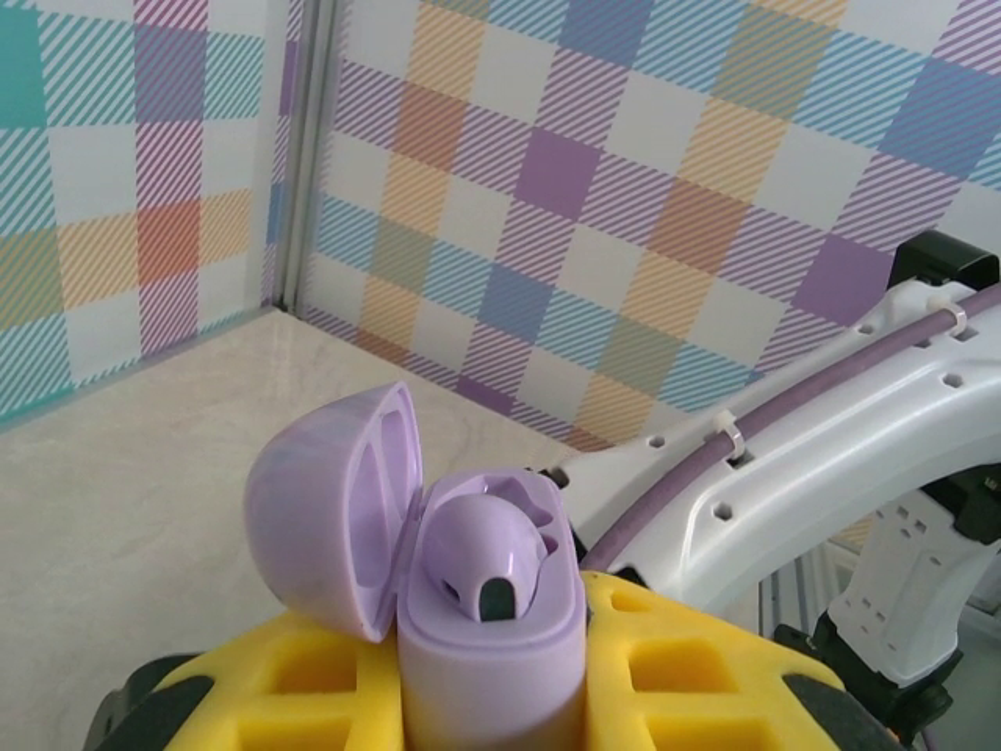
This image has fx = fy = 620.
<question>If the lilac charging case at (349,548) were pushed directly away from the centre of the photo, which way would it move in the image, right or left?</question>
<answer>left</answer>
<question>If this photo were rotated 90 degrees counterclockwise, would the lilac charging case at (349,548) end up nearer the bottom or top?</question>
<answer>bottom</answer>
